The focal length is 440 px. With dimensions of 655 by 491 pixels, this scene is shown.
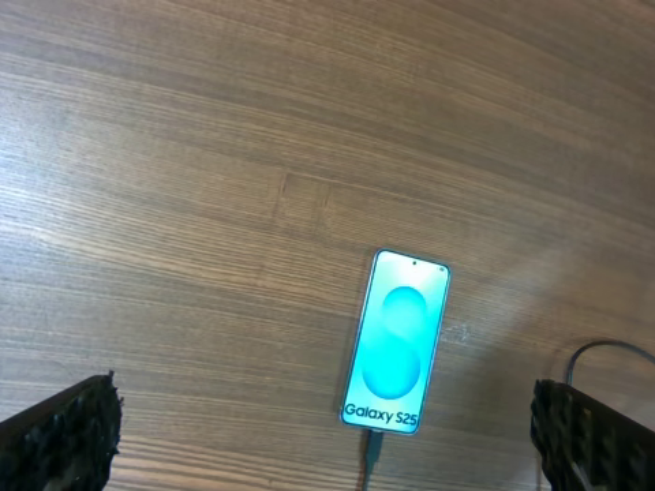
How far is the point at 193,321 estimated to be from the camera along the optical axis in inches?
13.34

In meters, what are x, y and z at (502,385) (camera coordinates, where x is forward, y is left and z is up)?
(0.401, -0.161, -0.128)

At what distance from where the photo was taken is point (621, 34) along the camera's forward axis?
1.502ft

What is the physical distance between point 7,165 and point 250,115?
0.177 meters

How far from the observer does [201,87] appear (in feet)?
1.148

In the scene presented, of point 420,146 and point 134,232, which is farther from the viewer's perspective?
point 420,146

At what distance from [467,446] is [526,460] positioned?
0.064 meters

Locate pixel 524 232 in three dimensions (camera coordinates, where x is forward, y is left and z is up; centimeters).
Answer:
(41.6, -18.7, 1.2)

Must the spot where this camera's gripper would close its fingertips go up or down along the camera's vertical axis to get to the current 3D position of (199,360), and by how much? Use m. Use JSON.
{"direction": "down", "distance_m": 0.054}

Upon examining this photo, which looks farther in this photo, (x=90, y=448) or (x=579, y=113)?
(x=579, y=113)

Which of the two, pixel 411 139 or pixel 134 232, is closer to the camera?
pixel 134 232

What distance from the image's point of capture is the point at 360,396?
36.0cm

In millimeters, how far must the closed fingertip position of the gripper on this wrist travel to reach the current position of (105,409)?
47

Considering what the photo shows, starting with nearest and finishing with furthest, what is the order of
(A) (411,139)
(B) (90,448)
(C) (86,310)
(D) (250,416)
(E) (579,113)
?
(B) (90,448), (C) (86,310), (D) (250,416), (A) (411,139), (E) (579,113)

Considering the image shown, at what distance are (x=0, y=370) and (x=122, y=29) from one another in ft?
0.863

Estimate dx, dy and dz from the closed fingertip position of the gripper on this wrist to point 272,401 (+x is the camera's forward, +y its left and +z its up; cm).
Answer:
(25.5, 4.4, -9.0)

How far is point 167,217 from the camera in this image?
13.33 inches

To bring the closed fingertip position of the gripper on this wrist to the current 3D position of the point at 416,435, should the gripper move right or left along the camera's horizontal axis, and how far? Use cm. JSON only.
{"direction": "right", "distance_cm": 7.7}

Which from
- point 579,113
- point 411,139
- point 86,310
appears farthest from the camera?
point 579,113

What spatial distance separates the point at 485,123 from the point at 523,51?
0.088 meters

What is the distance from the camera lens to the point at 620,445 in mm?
70

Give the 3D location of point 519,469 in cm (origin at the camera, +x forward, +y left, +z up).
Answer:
(40.2, -17.7, -20.7)

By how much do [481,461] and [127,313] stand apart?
1.072 ft

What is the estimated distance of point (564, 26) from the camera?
44.0cm

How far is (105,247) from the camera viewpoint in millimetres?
327

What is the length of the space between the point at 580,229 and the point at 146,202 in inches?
15.73

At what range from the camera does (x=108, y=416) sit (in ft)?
0.303
